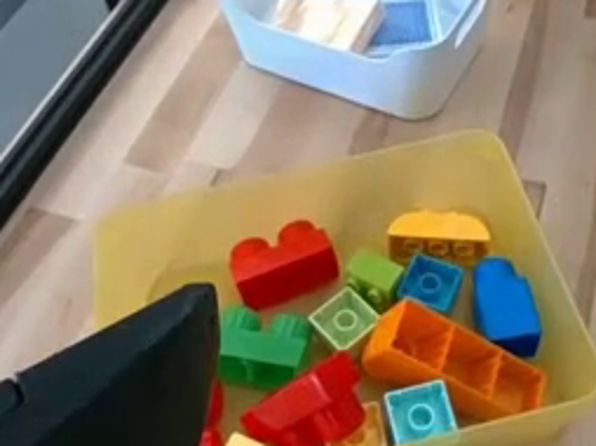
How wide is the blue block near <508, 320>, for grasping purposes? Report lengths in centimetres. Leave out the unit.

3.5

what depth is the blue block near <508, 320> at
Report lengths in centimetres. Leave out the unit.

43.7

Compute the norm of the vector from the blue block near <508, 320> to the orange block near <423, 348>. Report lengths in centimetres. Leave out the unit.

5.4

From the camera, how far is the yellow bin? Report lengths in centimetres. Leave out the unit.

48.4

